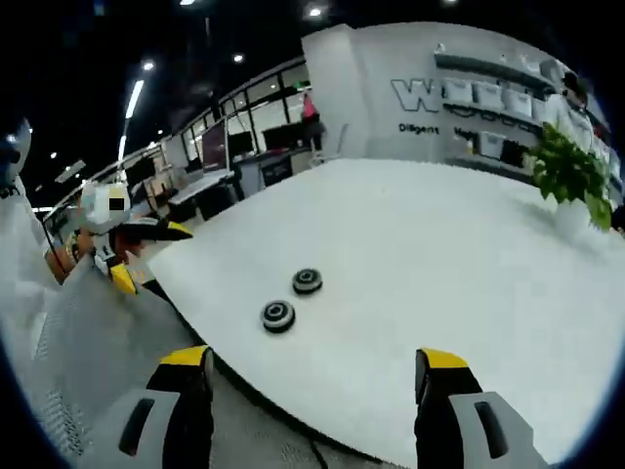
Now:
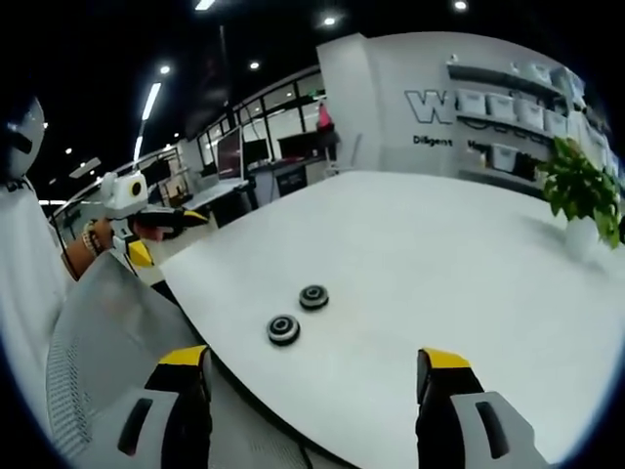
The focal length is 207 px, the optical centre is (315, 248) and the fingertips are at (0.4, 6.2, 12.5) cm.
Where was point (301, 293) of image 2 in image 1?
[294, 277]
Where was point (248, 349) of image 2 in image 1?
[242, 338]
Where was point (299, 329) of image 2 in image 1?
[294, 315]
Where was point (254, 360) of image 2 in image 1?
[248, 349]
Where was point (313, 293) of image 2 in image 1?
[307, 277]
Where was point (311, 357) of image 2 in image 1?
[306, 343]
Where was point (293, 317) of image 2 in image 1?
[287, 302]
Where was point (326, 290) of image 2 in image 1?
[320, 274]
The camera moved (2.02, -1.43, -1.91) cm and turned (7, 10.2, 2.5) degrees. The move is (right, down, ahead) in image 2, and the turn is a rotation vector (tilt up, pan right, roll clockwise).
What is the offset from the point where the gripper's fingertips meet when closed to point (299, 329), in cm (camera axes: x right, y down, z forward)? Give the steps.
Same point in image 1: (294, 315)
Lens distortion: too large to triangulate
Depth by eye ≈ 25.1 cm
Right of the camera ≈ -2.1 cm
Down from the camera ≈ 10.3 cm
From the fingertips = (right, down, depth) - fingertips = (-2.1, 10.3, 25.1) - (0.4, 6.2, 12.5) = (-2.5, 4.1, 12.6) cm
Between the fingers? no
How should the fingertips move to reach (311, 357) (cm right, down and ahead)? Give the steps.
Same point in image 1: (306, 343)
Lens distortion: too large to triangulate
Depth by eye ≈ 22.3 cm
Right of the camera ≈ -0.5 cm
Down from the camera ≈ 12.9 cm
From the fingertips = (right, down, depth) - fingertips = (-0.5, 12.9, 22.3) - (0.4, 6.2, 12.5) = (-0.9, 6.7, 9.8) cm
Between the fingers? no
